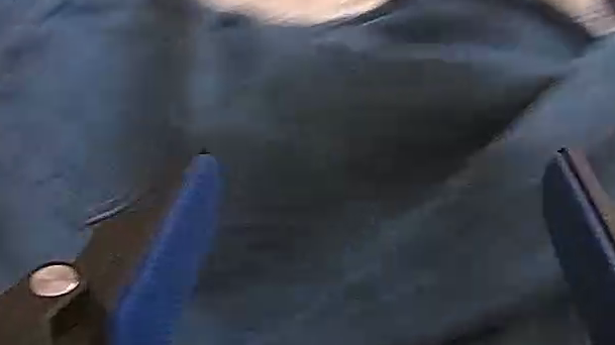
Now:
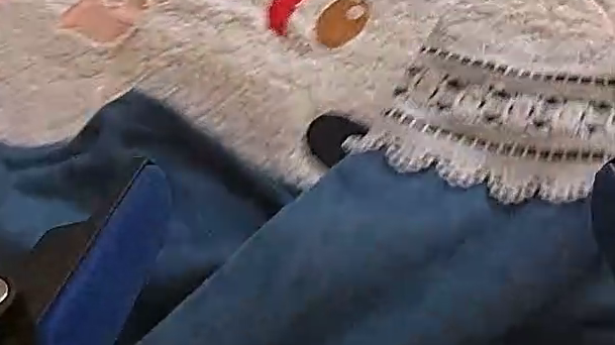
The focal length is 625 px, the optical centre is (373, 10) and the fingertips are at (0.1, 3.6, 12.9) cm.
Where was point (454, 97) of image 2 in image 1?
out of view
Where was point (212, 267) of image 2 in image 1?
[535, 93]
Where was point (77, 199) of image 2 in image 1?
[393, 50]
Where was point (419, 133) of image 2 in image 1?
out of view
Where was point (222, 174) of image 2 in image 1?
[544, 19]
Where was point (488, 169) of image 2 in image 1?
out of view
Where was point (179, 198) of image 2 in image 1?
[510, 33]
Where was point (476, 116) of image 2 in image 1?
out of view
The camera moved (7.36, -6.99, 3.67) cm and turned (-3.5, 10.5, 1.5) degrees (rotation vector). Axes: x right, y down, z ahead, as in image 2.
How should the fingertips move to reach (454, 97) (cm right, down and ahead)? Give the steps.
Same point in image 1: out of view, so can't triangulate
Estimated depth ≈ 22.7 cm
Right of the camera = (x − centre x) × depth / focal length = (454 − 373) × 22.7 / 625 = 2.9 cm
Down from the camera = (y − centre y) × depth / focal length = (97 − 10) × 22.7 / 625 = 3.2 cm
From the fingertips = (right, down, depth) − fingertips = (2.9, 3.2, 22.7) − (0.1, 3.6, 12.9) = (2.8, -0.4, 9.8) cm
If I closed now, would that point be between the fingertips? no
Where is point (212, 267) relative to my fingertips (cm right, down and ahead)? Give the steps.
Same point in image 1: (535, 93)
Lens distortion: too large to triangulate
Estimated depth ≈ 18.2 cm
Right of the camera ≈ -5.1 cm
Down from the camera ≈ 8.2 cm
From the fingertips = (right, down, depth) − fingertips = (-5.1, 8.2, 18.2) − (0.1, 3.6, 12.9) = (-5.2, 4.6, 5.3) cm
If I closed now, would that point be between the fingertips? no
